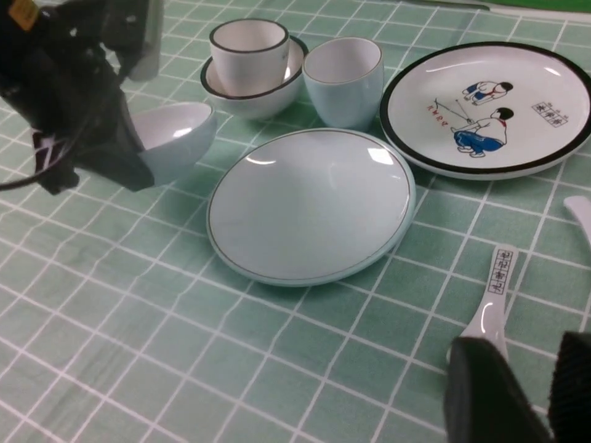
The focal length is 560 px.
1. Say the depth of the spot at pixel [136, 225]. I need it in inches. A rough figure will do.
The camera is 21 in from the spot at pixel [136, 225].
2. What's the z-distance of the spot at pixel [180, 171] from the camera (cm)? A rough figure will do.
Somewhere near 50 cm.
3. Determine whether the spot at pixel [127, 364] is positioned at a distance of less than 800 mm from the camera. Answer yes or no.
yes
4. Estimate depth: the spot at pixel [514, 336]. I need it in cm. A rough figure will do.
The spot at pixel [514, 336] sits about 38 cm away.
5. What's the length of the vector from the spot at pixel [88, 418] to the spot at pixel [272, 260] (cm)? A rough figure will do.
About 18 cm apart.
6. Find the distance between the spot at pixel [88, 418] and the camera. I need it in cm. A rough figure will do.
41 cm or so.
